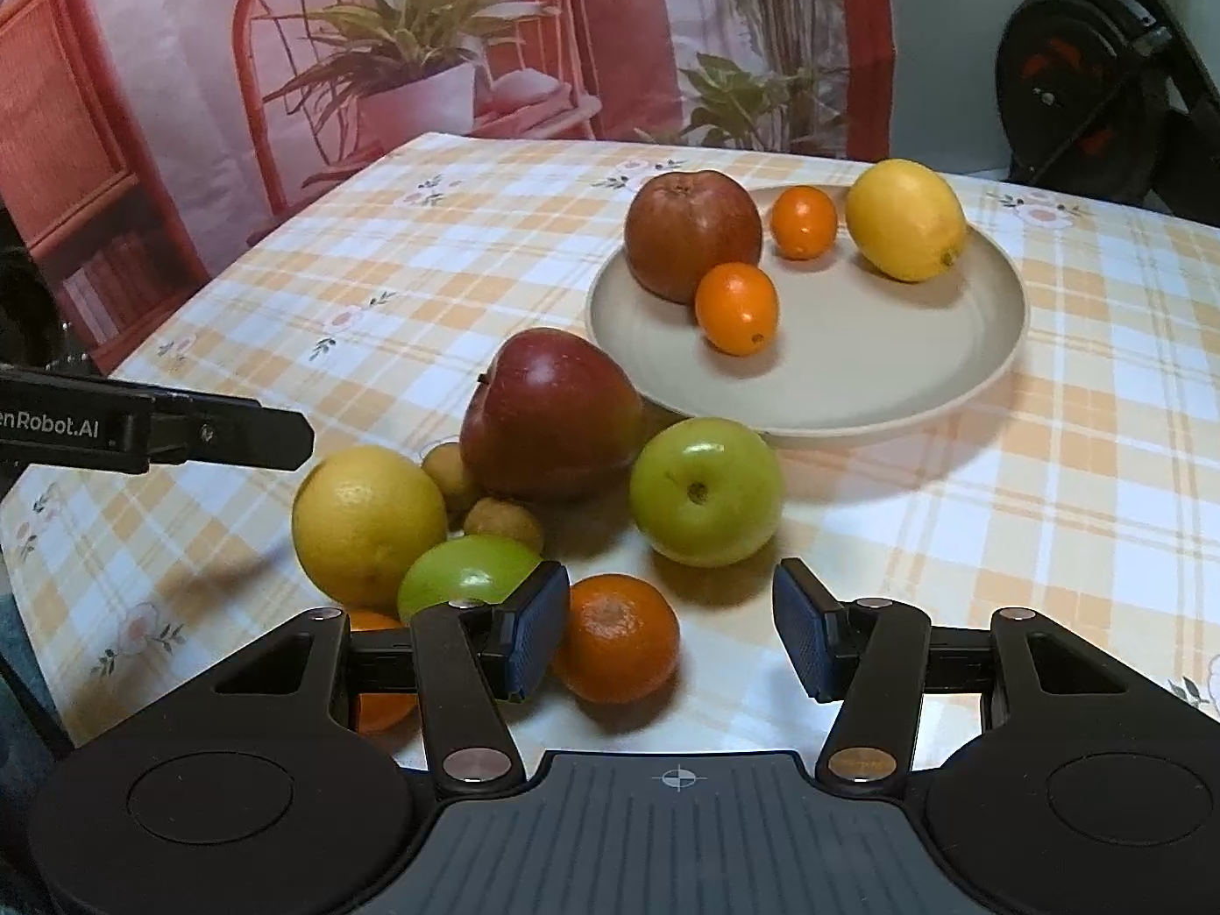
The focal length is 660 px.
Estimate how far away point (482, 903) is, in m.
0.039
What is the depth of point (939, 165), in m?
1.413
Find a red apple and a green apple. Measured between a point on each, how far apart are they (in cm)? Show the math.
Red apple: at (552, 426), depth ≈ 20.0 cm
Green apple: at (708, 481), depth ≈ 18.9 cm
Gap across the image ≈ 5.0 cm
Depth gap = 20.0 - 18.9 = 1.1 cm
Straight-line distance = sqrt(gap across the image^2 + depth gap^2) = sqrt(5.0^2 + 1.1^2) = 5.1 cm
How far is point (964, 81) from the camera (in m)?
1.268
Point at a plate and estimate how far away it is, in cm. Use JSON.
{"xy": [868, 355], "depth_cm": 27.3}
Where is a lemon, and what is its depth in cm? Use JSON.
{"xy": [903, 212], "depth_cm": 27.6}
